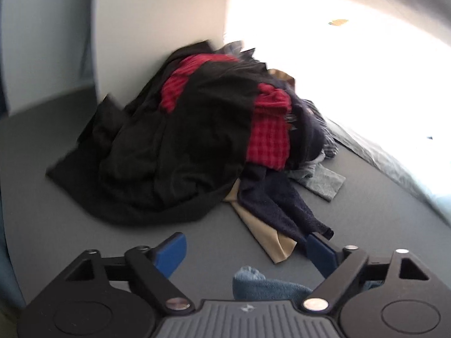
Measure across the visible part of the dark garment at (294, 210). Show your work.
Real size ≈ 17.7 cm
Edge pixels: (240, 175), (332, 235)
Apparent size = √((332 − 240)² + (235 − 175)²) = 110 px
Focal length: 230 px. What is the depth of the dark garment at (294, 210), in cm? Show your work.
Distance from the camera = focal length × real size ÷ apparent size = 230 × 17.7 ÷ 110 = 37.0 cm
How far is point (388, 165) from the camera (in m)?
0.555
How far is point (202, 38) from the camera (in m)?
0.515
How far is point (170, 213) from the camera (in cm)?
31.3
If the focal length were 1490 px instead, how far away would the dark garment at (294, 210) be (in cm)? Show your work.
Distance from the camera = focal length × real size ÷ apparent size = 1490 × 17.7 ÷ 110 = 239.8 cm
